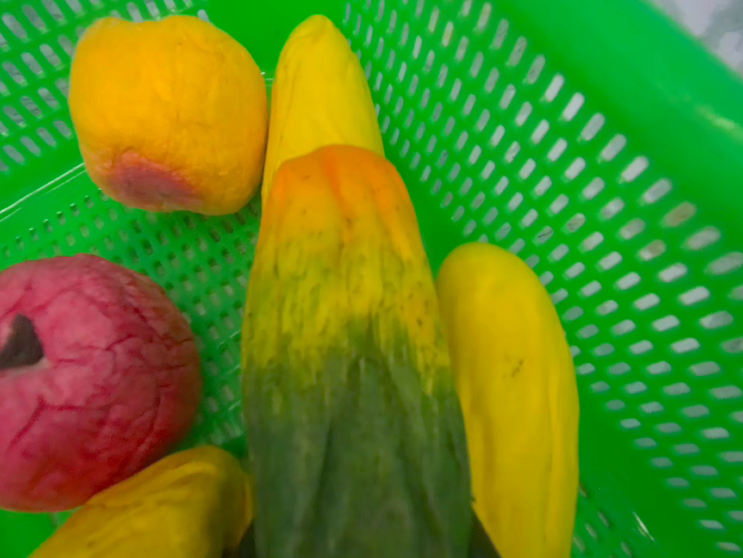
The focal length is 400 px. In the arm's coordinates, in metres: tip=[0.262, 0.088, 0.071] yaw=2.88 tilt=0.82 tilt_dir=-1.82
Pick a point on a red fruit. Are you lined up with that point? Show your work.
Red fruit: at (60, 371)
Going straight down, the gripper lands at: (351, 510)
Offset right in the image ≈ -0.073 m
Offset up in the image ≈ 0.029 m
Image right, in the arm's axes = (cos(yaw), sin(yaw)) = (cos(2.88), sin(2.88)) = (-0.966, 0.259)
Image up, in the arm's axes = (-sin(yaw), cos(yaw)) = (-0.259, -0.966)
Move = offset right × image right + offset up × image up = -0.073 × (-0.966, 0.259) + 0.029 × (-0.259, -0.966) = (0.063, -0.047) m
Target = tip + move = (0.262, 0.088) + (0.063, -0.047) = (0.325, 0.041) m
Distance to move = √(0.063² + (-0.047)²) = 0.079 m
Lined up (within 0.02 m)? 0.079 ≥ 0.02, so no
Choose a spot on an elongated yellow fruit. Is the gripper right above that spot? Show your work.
Elongated yellow fruit: at (322, 112)
Going straight down, the gripper lands at: (351, 510)
Offset right in the image ≈ -0.011 m
Offset up in the image ≈ 0.115 m
Image right, in the arm's axes = (cos(yaw), sin(yaw)) = (cos(2.88), sin(2.88)) = (-0.966, 0.259)
Image up, in the arm's axes = (-sin(yaw), cos(yaw)) = (-0.259, -0.966)
Move = offset right × image right + offset up × image up = -0.011 × (-0.966, 0.259) + 0.115 × (-0.259, -0.966) = (-0.019, -0.114) m
Target = tip + move = (0.262, 0.088) + (-0.019, -0.114) = (0.243, -0.026) m
Distance to move = √((-0.019)² + (-0.114)²) = 0.116 m
Lined up (within 0.02 m)? 0.116 ≥ 0.02, so no
